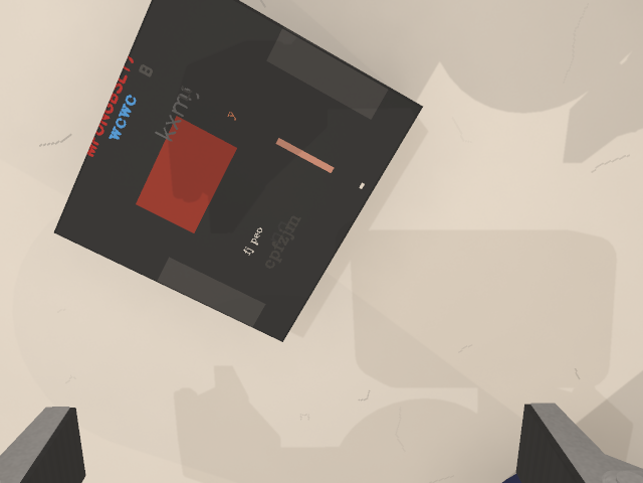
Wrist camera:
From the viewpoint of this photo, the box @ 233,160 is 16.6 centimetres away.
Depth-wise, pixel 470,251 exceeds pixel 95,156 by 4.8 centimetres.
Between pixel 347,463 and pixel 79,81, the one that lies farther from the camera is pixel 347,463.
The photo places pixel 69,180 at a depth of 19.6 centimetres.
